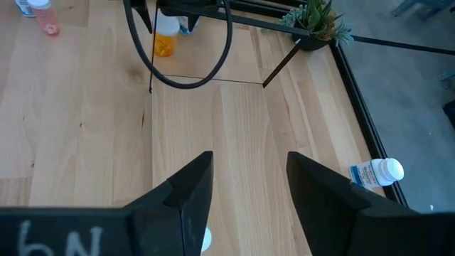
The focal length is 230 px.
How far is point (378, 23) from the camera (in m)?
2.554
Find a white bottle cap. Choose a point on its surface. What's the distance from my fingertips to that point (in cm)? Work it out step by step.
Where the fingertips would meet: pixel (249, 166), depth ≈ 10.9 cm
White bottle cap: pixel (394, 173), depth ≈ 40.5 cm
Forward = object depth - fingertip depth = 40.5 - 10.9 = 29.6 cm
Right of the fingertips ≈ 28.4 cm
Down from the fingertips ≈ 6.4 cm
Distance = sqrt(forward^2 + right^2 + down^2) = sqrt(29.6^2 + 28.4^2 + 6.4^2) = 41.5 cm
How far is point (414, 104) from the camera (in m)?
2.171
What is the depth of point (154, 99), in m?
0.350
